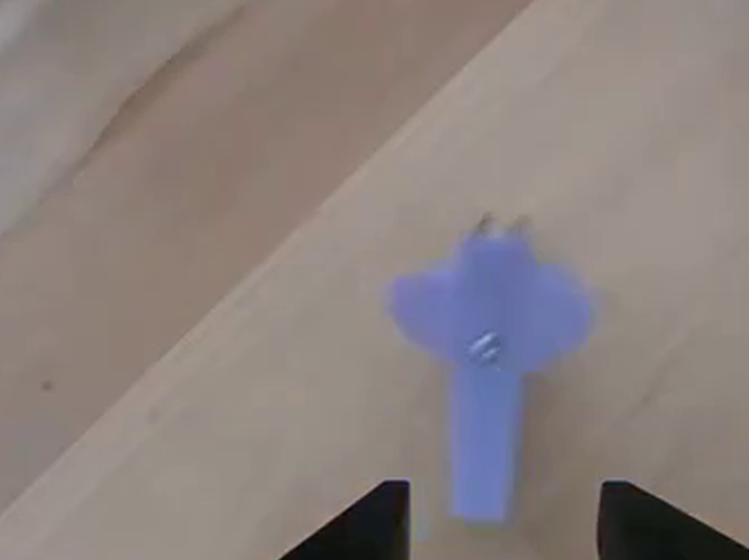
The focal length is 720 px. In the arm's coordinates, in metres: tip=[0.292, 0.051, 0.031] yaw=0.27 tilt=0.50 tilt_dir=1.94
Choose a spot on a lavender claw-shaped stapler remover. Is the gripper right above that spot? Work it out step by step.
Lavender claw-shaped stapler remover: at (485, 376)
Where the gripper would land: (496, 509)
Gap right in the image ≈ -0.002 m
Gap up in the image ≈ 0.026 m
Image right, in the arm's axes = (cos(yaw), sin(yaw)) = (cos(0.27), sin(0.27)) = (0.964, 0.267)
Image up, in the arm's axes = (-sin(yaw), cos(yaw)) = (-0.267, 0.964)
Move = gap right × image right + gap up × image up = -0.002 × (0.964, 0.267) + 0.026 × (-0.267, 0.964) = (-0.009, 0.025) m
Goal = tip + move = (0.292, 0.051) + (-0.009, 0.025) = (0.283, 0.076) m
Distance to move = √((-0.009)² + 0.025²) = 0.027 m
Lined up (within 0.02 m)? 0.027 ≥ 0.02, so no
